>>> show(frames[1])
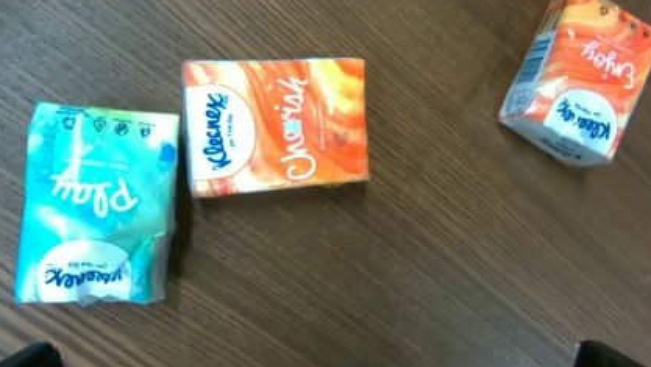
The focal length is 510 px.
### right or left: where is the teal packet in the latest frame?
Left.

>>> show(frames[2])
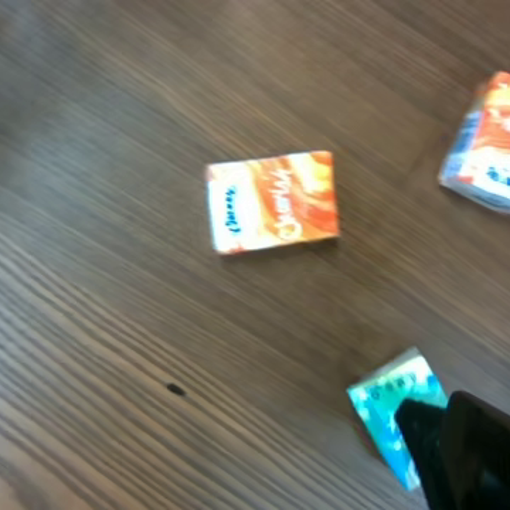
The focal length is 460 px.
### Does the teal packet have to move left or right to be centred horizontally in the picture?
Left.

